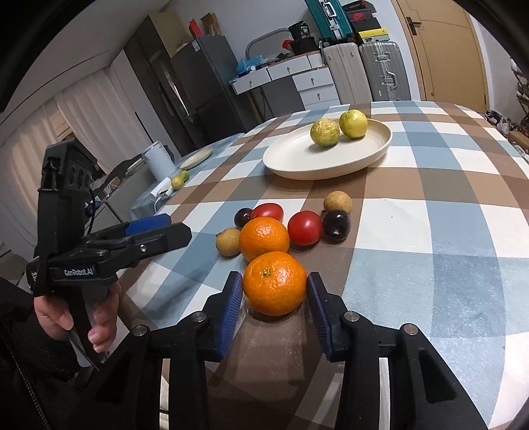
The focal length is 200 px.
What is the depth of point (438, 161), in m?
0.20
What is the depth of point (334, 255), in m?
0.17
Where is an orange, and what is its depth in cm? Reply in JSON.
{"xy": [274, 281], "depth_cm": 11.8}
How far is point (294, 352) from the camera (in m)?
0.12
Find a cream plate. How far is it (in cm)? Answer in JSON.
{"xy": [294, 157], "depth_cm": 33.4}
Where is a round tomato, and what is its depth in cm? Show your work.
Position in the image: (305, 227)
Edges: (303, 210), (306, 245)
Size in the image = sqrt((306 - 303)^2 + (245 - 210)^2) = 35 px
Real size: about 3.2 cm
Distance from the camera = focal length * real size / size in the image = 200 * 3.2 / 35 = 18.3 cm
